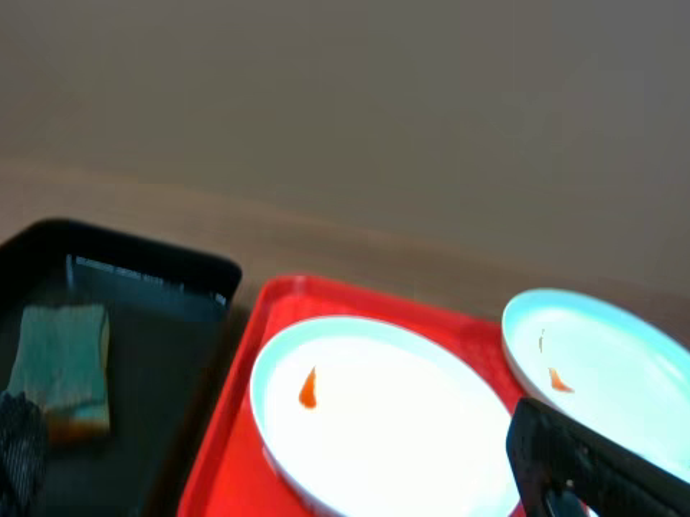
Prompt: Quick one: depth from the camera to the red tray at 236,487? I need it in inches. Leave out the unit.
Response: 10.3

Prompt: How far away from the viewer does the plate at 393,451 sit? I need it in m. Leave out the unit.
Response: 0.305

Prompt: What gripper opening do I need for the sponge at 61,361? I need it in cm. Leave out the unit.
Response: 5.1

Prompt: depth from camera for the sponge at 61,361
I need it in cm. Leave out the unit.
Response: 28.3

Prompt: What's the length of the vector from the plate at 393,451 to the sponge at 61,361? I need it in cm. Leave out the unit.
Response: 21.8

